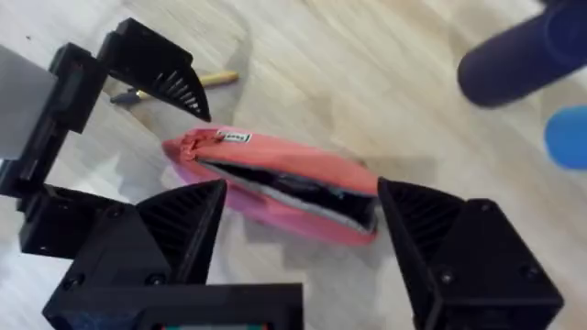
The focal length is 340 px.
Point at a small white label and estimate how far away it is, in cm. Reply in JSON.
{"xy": [233, 137], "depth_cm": 32.3}
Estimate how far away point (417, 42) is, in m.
0.392
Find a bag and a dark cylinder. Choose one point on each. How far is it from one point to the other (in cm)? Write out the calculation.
Bag: at (304, 191), depth ≈ 31.3 cm
Dark cylinder: at (530, 55), depth ≈ 28.7 cm
Gap in the image plane ≈ 22.7 cm
Depth gap = 31.3 - 28.7 = 2.6 cm
Straight-line distance = √(gap in the image plane² + depth gap²) = √(22.7² + 2.6²) = 22.8 cm
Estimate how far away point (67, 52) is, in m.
0.208
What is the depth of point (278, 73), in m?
0.390
